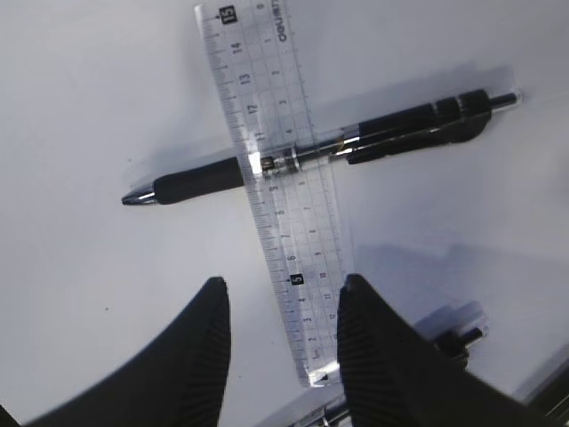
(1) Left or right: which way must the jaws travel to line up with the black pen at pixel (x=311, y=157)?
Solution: right
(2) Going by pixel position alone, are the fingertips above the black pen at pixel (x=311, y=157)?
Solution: no
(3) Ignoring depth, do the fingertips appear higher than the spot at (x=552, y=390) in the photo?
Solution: yes
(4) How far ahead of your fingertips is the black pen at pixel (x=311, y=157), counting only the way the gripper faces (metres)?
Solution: 0.049
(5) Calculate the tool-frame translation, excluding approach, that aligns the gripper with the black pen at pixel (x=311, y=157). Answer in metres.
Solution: 0.012 to the right; 0.021 up
